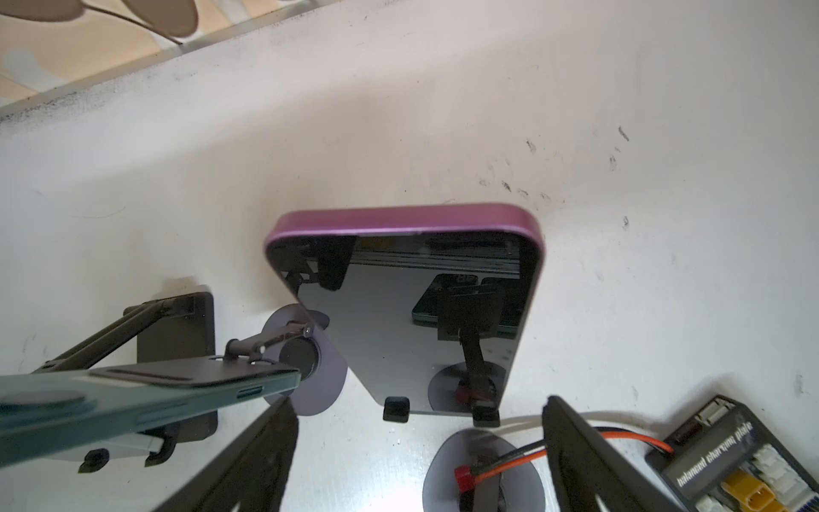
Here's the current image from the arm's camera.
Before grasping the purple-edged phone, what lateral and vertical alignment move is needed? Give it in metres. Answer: right 0.003, up 0.021
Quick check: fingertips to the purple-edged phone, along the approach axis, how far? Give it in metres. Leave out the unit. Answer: 0.013
